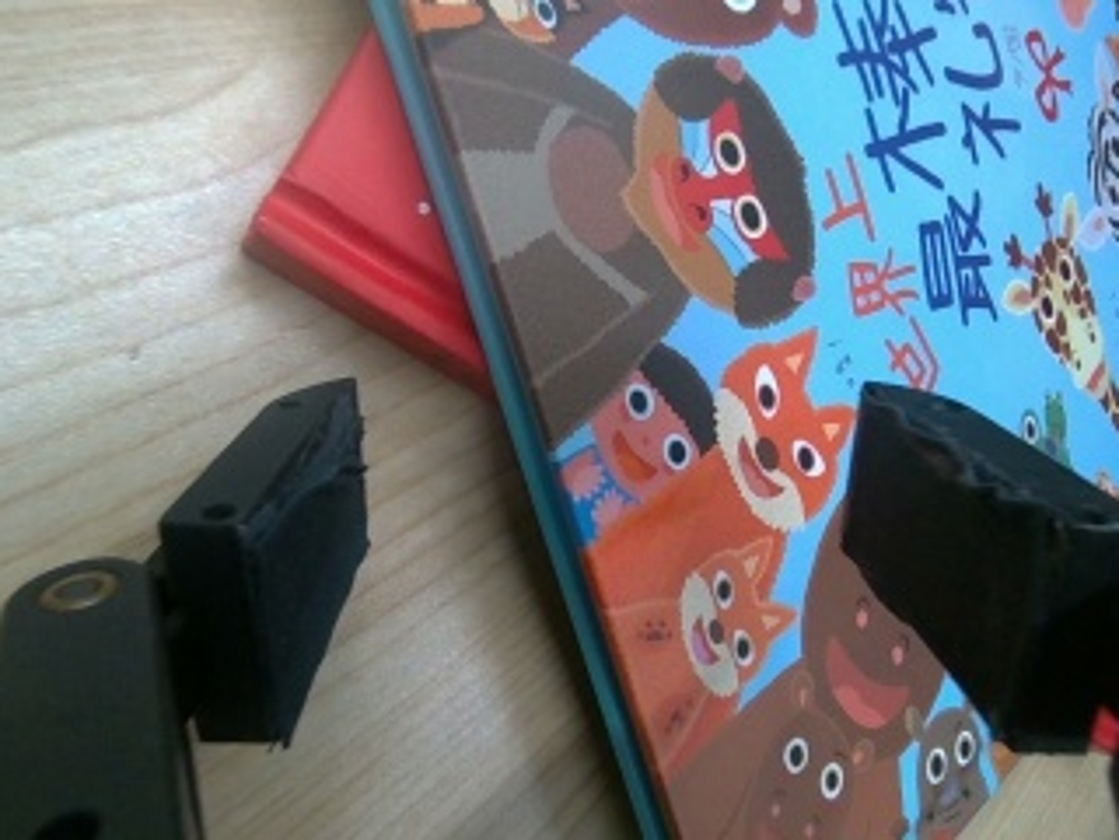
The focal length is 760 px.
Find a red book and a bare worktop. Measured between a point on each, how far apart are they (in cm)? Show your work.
Red book: at (368, 218), depth ~ 10.1 cm
Bare worktop: at (19, 225), depth ~ 8.8 cm
Offset in the image plane ~ 3.9 cm
Depth offset = 10.1 - 8.8 = 1.3 cm
Straight-line distance = sqrt(offset in the image plane**2 + depth offset**2) = sqrt(3.9**2 + 1.3**2) = 4.1 cm
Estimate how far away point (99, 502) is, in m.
0.090
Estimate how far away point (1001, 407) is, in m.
0.181
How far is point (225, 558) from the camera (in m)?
0.061
